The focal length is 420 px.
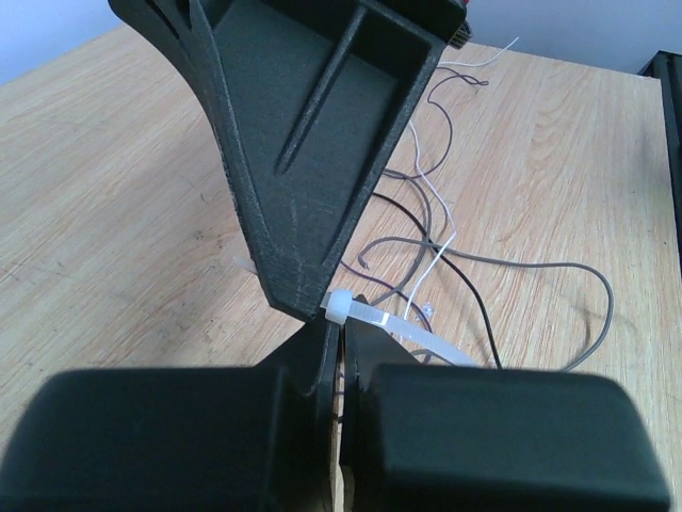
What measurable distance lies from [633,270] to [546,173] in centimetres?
11.8

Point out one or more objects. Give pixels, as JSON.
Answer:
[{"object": "white zip tie", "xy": [394, 325]}]

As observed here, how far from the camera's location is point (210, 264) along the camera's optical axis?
31.2cm

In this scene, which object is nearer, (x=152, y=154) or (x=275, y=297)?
(x=275, y=297)

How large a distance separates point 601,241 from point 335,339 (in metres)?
0.316

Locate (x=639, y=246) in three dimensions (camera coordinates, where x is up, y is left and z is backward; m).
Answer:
(0.008, -0.238, -0.330)

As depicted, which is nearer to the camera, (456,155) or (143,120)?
(456,155)

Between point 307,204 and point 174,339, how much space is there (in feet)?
0.670

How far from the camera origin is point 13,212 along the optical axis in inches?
13.51

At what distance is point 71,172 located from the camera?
377 mm

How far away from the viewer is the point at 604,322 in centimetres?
28.5

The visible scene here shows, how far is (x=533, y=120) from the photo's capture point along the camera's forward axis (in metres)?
0.443

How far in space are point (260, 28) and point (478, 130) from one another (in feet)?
1.191

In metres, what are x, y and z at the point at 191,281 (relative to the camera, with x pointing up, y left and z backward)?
(-0.017, 0.109, -0.302)

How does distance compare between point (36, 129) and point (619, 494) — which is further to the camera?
point (36, 129)

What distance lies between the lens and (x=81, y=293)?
0.293 m

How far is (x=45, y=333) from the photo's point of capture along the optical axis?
0.894ft

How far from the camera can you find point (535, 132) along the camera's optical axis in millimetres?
427
